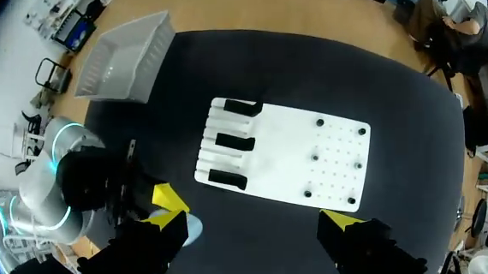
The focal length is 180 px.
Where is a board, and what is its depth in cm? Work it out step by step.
Position in the image: (288, 150)
Edge pixels: (275, 199), (292, 108)
Apparent size = √((292 − 275)² + (199 − 108)²) = 93 px
True size ≈ 15.9 cm
Distance = focal length × true size / apparent size = 180 × 15.9 / 93 = 30.8 cm
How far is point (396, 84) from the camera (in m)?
0.289
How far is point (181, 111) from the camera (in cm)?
33.8
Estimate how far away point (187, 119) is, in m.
0.334
